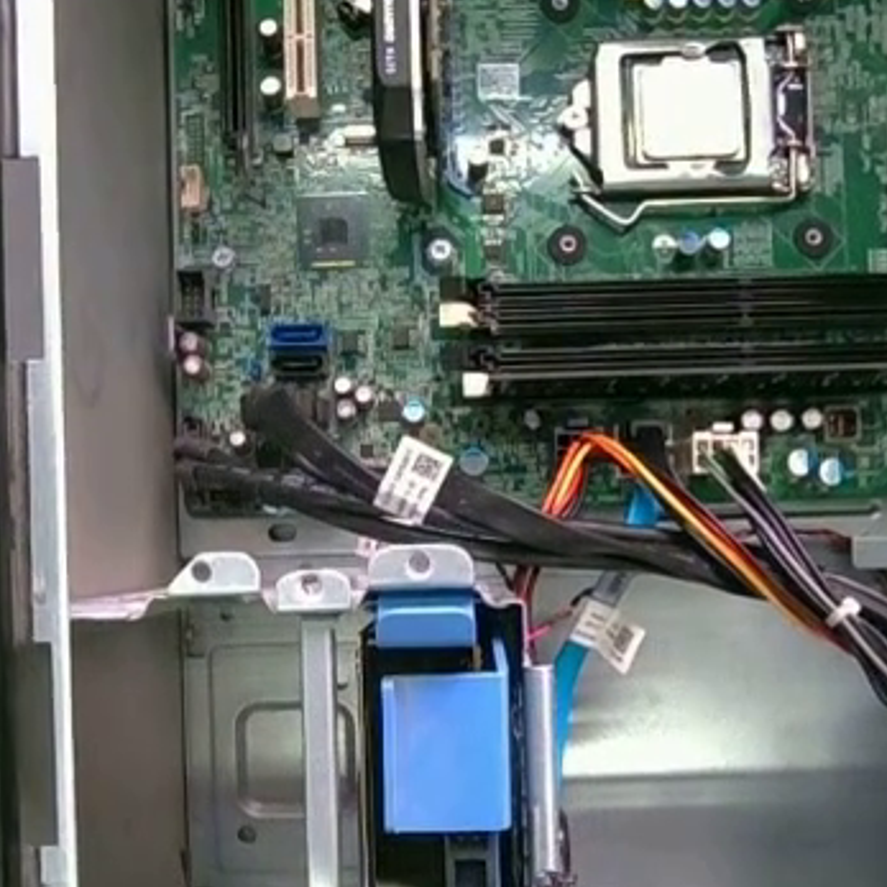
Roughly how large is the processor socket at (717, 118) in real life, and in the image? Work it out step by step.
True size ≈ 7.5 cm
Opposite edges: (563, 129), (808, 113)
Apparent size = √((808 - 563)² + (129 - 113)²) = 246 px
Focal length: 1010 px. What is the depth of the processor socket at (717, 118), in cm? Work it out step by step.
Distance from the camera = focal length × true size / apparent size = 1010 × 7.5 / 246 = 30.8 cm
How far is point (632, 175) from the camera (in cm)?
30.3
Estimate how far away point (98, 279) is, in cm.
23.8
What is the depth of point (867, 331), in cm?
30.1
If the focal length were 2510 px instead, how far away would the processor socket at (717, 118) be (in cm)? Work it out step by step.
Distance from the camera = focal length × true size / apparent size = 2510 × 7.5 / 246 = 76.5 cm
